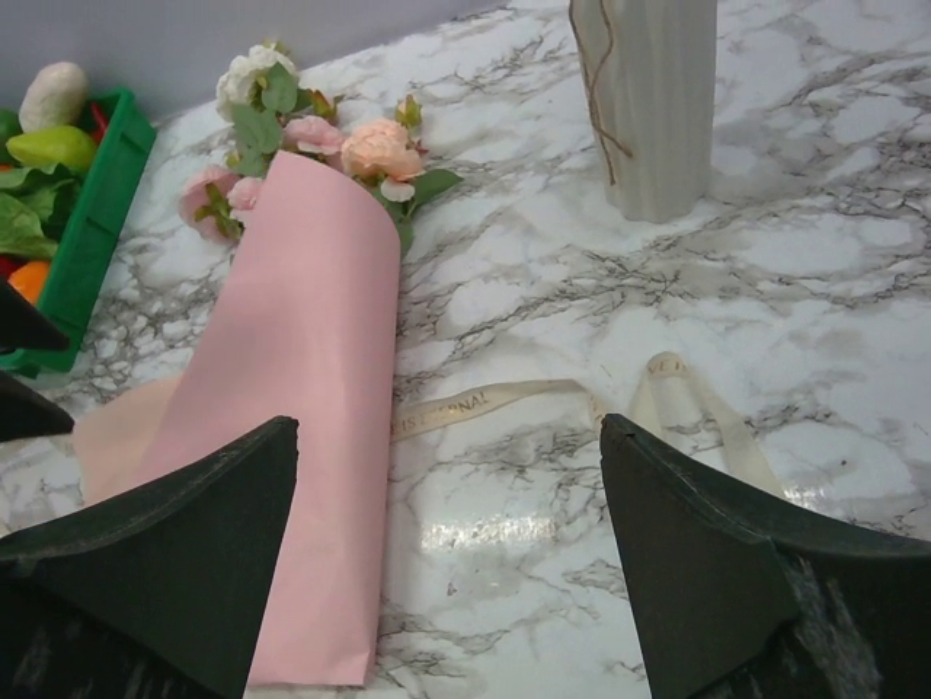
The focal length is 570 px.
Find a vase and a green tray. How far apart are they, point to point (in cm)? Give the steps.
Vase: at (645, 50), depth ≈ 31.3 cm
Green tray: at (95, 224), depth ≈ 64.6 cm
Difference in the image plane ≈ 52.6 cm
Depth difference = 64.6 − 31.3 = 33.3 cm
Straight-line distance = √(difference in the image plane² + depth difference²) = √(52.6² + 33.3²) = 62.3 cm
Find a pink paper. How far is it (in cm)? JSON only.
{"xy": [298, 335], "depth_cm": 43.0}
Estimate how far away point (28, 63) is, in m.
0.682
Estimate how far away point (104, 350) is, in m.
0.614
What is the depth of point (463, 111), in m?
0.578
